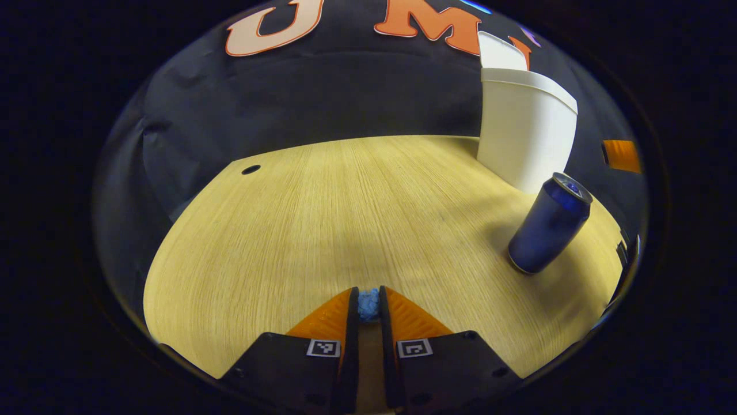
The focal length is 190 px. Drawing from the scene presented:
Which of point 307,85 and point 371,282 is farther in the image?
point 307,85

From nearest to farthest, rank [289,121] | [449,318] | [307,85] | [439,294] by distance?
[449,318] → [439,294] → [307,85] → [289,121]

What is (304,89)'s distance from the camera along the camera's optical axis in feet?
1.174

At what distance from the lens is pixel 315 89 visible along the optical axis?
14.45 inches

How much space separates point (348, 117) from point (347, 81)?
12.0cm

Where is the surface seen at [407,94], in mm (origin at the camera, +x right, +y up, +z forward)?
(106, 357, 394)

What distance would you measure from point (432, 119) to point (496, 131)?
0.751 feet

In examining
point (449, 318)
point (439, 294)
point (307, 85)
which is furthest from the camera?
point (307, 85)

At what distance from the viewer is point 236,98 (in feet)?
0.998

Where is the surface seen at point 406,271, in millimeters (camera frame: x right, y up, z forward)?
(37, -66, 168)

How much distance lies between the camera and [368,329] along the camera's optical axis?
0.388 feet

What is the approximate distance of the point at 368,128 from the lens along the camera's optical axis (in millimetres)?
479

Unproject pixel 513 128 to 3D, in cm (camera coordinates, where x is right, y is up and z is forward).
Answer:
(26.0, 16.9, 21.9)

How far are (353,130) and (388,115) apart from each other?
112 millimetres

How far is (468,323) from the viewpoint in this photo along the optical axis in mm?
116

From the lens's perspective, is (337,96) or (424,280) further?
(337,96)

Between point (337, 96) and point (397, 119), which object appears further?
point (397, 119)

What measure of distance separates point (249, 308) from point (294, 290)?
57 millimetres

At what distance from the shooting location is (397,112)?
0.444 metres

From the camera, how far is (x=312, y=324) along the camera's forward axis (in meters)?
0.083

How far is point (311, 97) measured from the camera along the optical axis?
0.382 m

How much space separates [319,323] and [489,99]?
0.454 metres

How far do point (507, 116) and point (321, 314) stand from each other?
0.412 meters
